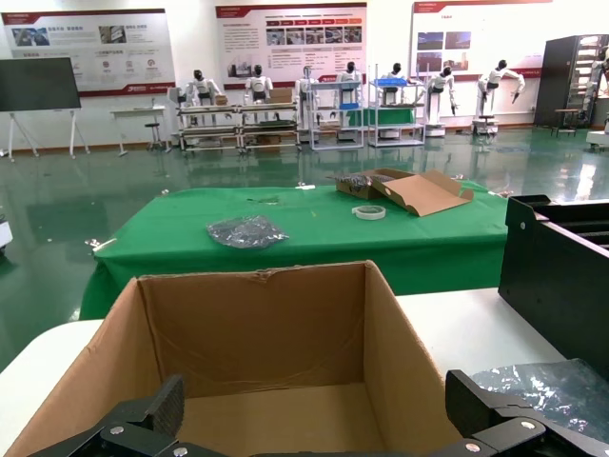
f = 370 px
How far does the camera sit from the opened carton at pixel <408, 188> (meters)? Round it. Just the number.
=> 1.15
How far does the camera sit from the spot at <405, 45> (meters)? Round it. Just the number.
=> 6.74
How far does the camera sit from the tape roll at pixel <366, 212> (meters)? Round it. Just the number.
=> 1.08
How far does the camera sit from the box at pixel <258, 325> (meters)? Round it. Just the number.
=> 0.40
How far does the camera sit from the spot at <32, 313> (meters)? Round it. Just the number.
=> 2.17
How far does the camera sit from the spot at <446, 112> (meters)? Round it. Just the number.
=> 7.01
